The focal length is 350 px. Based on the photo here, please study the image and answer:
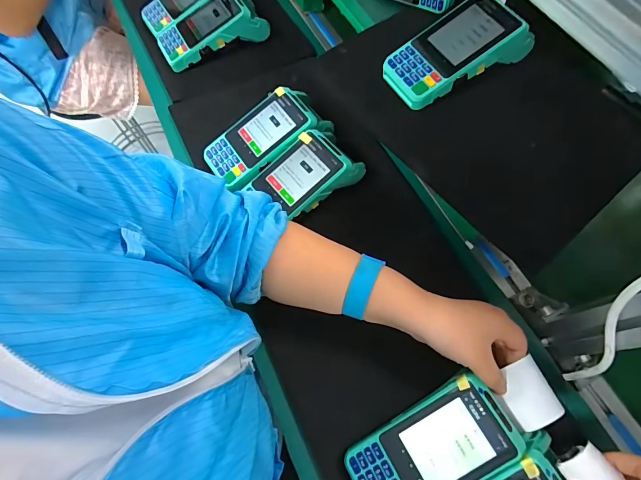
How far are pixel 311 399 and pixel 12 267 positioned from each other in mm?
289

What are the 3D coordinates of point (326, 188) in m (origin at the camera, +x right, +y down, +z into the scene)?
(0.007, -0.063, 0.419)

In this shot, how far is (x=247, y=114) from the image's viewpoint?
47.4cm

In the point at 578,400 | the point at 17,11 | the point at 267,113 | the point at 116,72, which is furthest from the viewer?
the point at 116,72

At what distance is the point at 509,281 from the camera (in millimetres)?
429

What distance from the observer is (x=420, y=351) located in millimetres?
359

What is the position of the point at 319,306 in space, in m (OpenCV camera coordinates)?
(0.000, 0.066, 0.347)

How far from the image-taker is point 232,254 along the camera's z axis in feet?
1.000

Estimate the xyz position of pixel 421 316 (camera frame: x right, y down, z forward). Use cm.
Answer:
(9.1, 6.9, 31.1)

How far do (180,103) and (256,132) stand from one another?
0.165 meters

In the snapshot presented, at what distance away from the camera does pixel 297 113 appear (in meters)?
0.452

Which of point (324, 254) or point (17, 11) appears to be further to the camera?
point (17, 11)

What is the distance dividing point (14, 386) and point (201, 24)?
22.90 inches

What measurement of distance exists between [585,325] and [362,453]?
0.794 feet

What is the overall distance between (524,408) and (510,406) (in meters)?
0.012

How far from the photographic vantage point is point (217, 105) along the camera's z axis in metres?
0.539

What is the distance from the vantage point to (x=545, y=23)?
1.188 ft

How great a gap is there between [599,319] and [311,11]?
64.3 cm

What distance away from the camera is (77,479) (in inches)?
6.08

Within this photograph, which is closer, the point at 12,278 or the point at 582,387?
the point at 12,278

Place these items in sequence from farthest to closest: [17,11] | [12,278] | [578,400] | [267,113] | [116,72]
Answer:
[116,72], [17,11], [267,113], [578,400], [12,278]

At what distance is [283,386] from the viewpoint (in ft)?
1.228

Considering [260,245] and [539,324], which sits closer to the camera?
[260,245]
